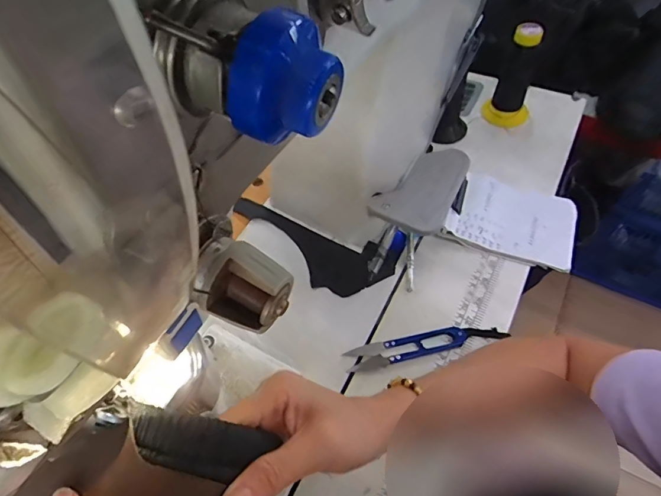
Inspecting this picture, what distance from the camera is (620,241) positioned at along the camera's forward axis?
1.31 metres

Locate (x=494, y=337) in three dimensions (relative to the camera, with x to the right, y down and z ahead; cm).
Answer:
(16.4, 8.9, 43.6)

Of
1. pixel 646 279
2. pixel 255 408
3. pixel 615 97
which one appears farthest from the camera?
pixel 646 279

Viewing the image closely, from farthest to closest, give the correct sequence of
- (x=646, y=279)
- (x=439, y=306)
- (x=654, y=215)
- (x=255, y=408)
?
(x=646, y=279), (x=654, y=215), (x=439, y=306), (x=255, y=408)

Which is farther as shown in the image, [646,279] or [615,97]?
[646,279]

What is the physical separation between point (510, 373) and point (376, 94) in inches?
9.62

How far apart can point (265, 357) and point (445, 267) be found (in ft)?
0.74

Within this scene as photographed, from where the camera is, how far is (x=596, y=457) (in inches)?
14.26

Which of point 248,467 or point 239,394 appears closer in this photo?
point 248,467

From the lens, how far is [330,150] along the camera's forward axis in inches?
15.45

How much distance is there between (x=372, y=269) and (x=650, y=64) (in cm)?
46.7

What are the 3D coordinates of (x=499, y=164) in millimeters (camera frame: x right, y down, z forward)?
(264, -130, 684)

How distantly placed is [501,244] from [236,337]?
0.31m

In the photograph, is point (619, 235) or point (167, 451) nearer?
point (167, 451)

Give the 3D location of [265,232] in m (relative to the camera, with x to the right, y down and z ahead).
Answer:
(-0.074, -0.018, 0.501)

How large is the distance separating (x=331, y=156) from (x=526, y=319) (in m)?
1.47

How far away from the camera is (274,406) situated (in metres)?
0.24

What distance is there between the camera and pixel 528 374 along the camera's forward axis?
35.2cm

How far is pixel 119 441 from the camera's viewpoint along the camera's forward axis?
208 mm

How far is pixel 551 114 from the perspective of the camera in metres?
0.79

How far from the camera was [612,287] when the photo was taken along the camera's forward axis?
4.945ft

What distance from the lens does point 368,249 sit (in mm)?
496

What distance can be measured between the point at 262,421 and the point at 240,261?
0.15m
